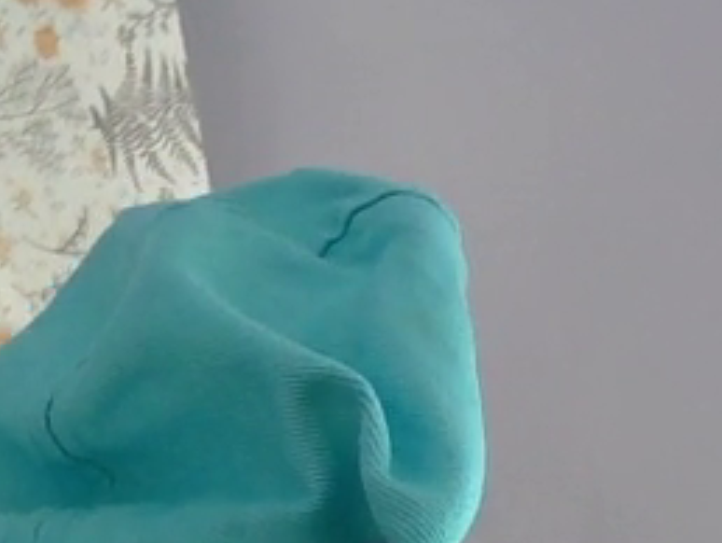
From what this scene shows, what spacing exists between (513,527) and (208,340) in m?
0.750

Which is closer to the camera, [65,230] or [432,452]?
[432,452]

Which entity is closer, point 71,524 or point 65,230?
point 71,524

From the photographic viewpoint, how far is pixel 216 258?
0.177 metres

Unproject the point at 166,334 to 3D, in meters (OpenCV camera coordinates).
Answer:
(-0.029, 0.010, 0.164)

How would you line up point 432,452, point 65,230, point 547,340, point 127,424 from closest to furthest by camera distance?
1. point 432,452
2. point 127,424
3. point 65,230
4. point 547,340

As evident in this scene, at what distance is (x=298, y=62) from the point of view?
35.21 inches

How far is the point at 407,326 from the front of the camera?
0.165 m

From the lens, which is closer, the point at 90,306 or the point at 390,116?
the point at 90,306

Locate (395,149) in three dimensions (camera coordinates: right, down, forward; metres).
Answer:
(0.028, -0.092, 0.868)

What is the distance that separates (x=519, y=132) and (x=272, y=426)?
2.268 feet

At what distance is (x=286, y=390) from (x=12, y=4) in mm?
629

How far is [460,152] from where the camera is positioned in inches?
33.28

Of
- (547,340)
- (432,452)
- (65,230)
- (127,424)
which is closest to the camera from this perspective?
(432,452)

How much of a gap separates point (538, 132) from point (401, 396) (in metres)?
0.686

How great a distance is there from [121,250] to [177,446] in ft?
0.120

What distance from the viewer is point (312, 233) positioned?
0.614 ft

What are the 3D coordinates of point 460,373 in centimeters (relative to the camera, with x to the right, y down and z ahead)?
(1.5, 1.5, 16.0)

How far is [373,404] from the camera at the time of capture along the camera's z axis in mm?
149

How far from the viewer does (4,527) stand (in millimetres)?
165

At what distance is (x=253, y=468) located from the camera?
157mm

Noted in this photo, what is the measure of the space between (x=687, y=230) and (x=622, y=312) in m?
0.076

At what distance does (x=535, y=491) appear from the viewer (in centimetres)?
85.7
